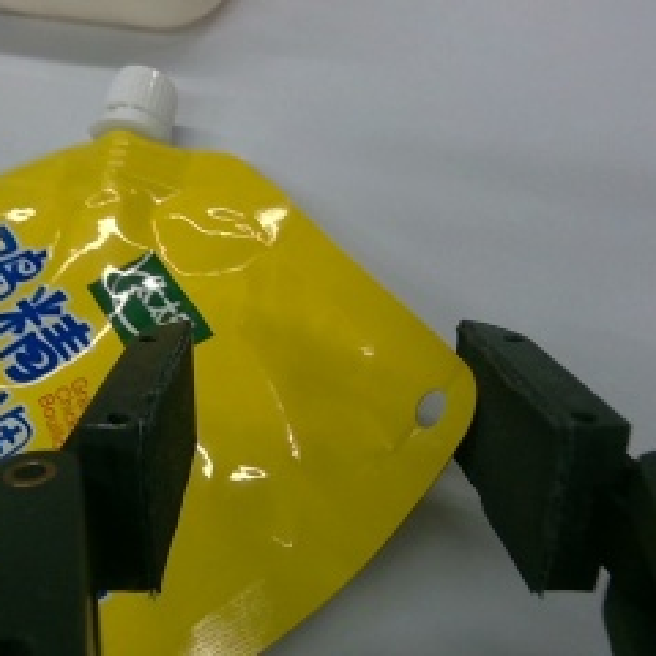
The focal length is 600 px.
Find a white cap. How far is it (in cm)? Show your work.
Pixel: (138, 97)
Opposite edges: (105, 99), (175, 105)
Span in the image = √((175 − 105)² + (105 − 99)²) = 70 px
Physical span ≈ 1.9 cm
Distance = focal length × physical span / span in the image = 600 × 1.9 / 70 = 16.3 cm
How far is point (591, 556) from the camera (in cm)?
7.2
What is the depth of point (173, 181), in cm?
15.6
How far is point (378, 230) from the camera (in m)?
0.155
